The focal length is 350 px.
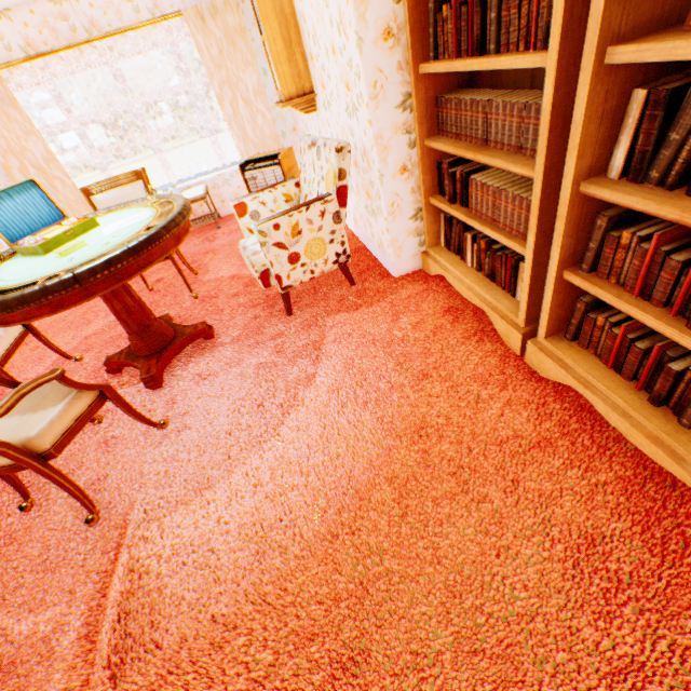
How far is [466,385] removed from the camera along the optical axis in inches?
83.2

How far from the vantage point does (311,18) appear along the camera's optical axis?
2836 mm

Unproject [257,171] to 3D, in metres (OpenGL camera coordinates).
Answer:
(-1.10, 2.18, -4.32)

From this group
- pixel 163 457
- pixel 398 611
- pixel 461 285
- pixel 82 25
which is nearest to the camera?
pixel 398 611

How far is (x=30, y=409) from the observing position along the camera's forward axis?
1.89 metres

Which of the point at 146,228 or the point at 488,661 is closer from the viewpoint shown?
the point at 488,661

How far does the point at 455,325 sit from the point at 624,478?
1322 millimetres

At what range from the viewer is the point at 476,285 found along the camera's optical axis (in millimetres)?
2449

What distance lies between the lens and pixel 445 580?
143cm

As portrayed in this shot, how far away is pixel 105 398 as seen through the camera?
6.72ft

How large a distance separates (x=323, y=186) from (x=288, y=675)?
3026 millimetres

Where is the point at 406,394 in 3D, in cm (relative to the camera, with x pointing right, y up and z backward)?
(39, -31, -220)

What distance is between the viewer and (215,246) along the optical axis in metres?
5.02

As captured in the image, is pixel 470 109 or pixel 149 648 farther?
pixel 470 109

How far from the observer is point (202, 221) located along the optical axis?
555cm

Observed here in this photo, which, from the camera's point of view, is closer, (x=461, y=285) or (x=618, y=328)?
(x=618, y=328)

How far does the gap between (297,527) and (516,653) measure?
100cm

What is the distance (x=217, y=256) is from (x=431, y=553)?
14.4 feet

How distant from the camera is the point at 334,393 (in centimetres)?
233

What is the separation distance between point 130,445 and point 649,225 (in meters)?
3.15

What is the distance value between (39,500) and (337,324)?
7.70 ft

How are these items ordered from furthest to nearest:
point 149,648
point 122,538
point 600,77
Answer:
point 122,538, point 149,648, point 600,77

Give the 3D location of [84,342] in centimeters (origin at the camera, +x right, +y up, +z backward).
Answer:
(-282, 3, -373)
